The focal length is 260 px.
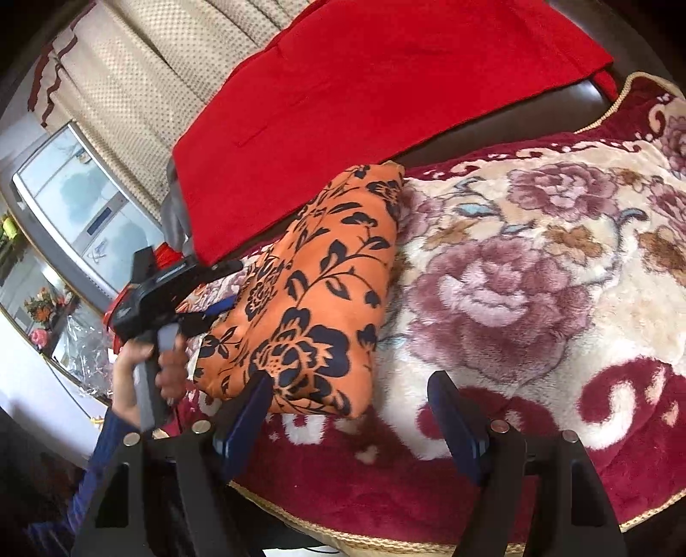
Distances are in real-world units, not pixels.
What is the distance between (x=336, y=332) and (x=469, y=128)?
1.372 ft

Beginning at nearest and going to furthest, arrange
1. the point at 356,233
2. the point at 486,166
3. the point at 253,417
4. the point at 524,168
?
the point at 253,417 < the point at 356,233 < the point at 524,168 < the point at 486,166

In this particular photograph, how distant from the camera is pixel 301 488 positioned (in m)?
0.155

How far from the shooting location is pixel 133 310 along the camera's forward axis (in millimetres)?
214

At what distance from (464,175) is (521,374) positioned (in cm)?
27.3

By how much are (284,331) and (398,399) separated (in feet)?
0.284

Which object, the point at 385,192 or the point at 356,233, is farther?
the point at 385,192

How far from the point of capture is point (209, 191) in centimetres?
67.9

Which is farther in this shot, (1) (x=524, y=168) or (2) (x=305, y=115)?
(2) (x=305, y=115)

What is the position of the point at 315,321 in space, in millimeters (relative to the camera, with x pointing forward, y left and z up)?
(157, 19, -13)

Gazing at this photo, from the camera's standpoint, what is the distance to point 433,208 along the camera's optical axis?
28.0 cm

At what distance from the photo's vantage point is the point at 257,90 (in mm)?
498

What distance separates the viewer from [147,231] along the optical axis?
108.0 centimetres

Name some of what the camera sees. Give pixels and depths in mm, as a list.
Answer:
- flowered blanket [536, 274]: 155 mm
- red cloth [364, 98]: 403 mm

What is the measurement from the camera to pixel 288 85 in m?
0.458

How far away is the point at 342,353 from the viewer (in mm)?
144

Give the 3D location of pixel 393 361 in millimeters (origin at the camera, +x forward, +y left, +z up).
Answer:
(185, -33, -44)

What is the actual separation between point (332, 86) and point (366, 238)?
0.462 meters
